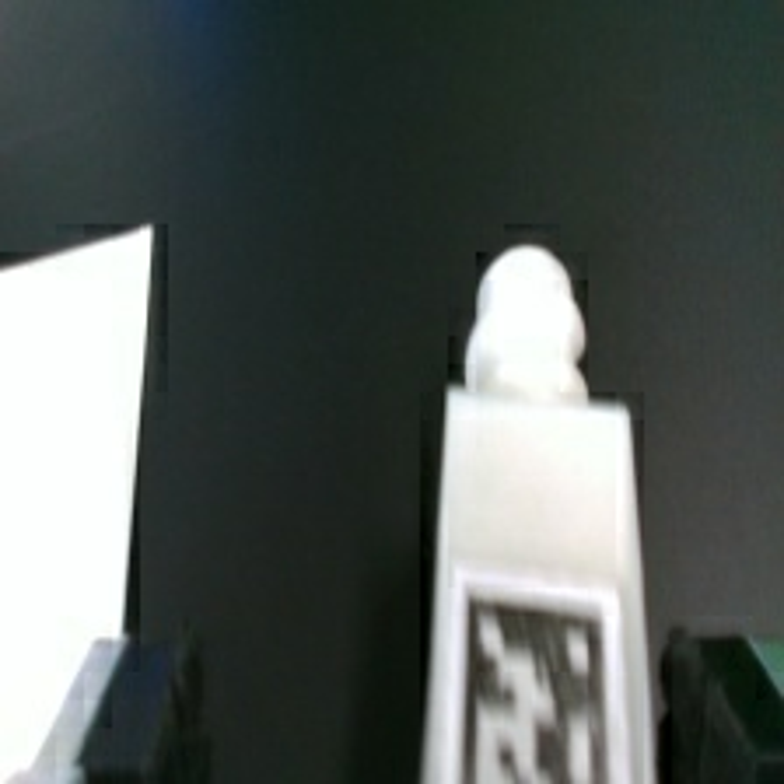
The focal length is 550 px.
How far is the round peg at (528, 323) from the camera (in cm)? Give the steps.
Real span: about 2.1 cm
Opposite edges: (474, 323), (582, 323)
Apparent span = 582 - 474 = 108 px
Distance from the camera = focal length * real span / apparent span = 550 * 2.1 / 108 = 10.7 cm
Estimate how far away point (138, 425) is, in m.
0.135
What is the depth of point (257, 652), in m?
0.114
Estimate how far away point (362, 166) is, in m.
0.161
